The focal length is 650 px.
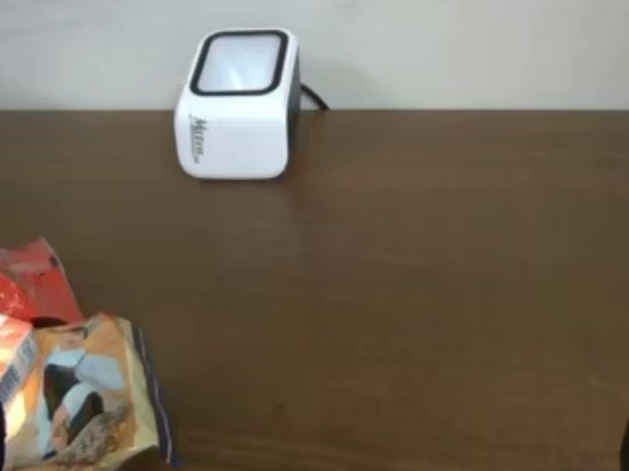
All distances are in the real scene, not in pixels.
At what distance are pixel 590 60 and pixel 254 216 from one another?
1.107 ft

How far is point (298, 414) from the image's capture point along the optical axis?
322 mm

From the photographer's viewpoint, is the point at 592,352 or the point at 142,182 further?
the point at 142,182

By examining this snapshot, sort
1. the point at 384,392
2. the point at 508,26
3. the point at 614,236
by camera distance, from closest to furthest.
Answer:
the point at 384,392 → the point at 614,236 → the point at 508,26

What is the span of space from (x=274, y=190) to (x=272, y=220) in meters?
0.044

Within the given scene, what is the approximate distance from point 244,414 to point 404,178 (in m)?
0.250

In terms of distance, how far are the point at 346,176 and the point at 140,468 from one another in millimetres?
285

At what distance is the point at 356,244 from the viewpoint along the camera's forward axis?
1.438ft

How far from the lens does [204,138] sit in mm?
504

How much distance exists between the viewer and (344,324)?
374 millimetres

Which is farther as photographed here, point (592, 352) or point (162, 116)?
point (162, 116)

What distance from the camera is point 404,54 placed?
1.950 feet

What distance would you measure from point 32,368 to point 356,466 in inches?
5.72

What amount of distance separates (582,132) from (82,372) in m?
0.454

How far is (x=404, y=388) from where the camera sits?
33.1cm

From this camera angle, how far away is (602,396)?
0.318m

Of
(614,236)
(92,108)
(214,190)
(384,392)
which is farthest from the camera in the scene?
(92,108)

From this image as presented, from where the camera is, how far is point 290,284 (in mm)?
407

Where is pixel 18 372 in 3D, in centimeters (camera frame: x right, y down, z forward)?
(-12.0, 5.5, 26.5)

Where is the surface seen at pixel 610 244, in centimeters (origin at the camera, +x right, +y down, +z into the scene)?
(19.0, 0.5, 41.9)

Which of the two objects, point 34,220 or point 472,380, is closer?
point 472,380

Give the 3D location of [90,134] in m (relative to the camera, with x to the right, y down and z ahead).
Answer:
(-0.218, -0.099, 0.622)

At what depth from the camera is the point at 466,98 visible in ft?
1.997
